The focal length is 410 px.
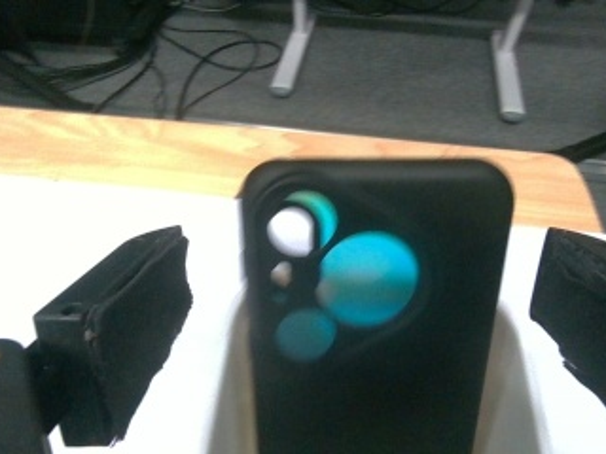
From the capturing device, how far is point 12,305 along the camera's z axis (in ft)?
0.807

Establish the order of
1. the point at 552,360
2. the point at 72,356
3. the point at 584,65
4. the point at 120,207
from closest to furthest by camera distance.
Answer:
1. the point at 72,356
2. the point at 552,360
3. the point at 120,207
4. the point at 584,65

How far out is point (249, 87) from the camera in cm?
140.0

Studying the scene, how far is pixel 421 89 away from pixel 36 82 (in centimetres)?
121.8

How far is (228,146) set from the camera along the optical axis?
349mm

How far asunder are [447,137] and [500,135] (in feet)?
0.557

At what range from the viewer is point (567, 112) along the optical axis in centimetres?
131.1

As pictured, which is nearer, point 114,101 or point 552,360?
point 552,360

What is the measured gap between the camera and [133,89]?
1.405m

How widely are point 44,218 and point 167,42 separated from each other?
1.487 m

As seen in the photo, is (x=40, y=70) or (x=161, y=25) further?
(x=161, y=25)

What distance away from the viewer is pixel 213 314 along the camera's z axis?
24.0 centimetres

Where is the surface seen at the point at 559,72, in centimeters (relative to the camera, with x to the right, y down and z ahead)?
(92.0, -55.3, 143.1)

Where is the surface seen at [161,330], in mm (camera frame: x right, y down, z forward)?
(-28, 20, 82)

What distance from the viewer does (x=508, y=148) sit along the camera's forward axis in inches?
48.30

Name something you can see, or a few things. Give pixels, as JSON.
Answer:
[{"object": "phone case", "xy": [377, 313]}]

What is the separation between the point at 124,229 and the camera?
0.910 ft

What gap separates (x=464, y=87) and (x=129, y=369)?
1.525 metres
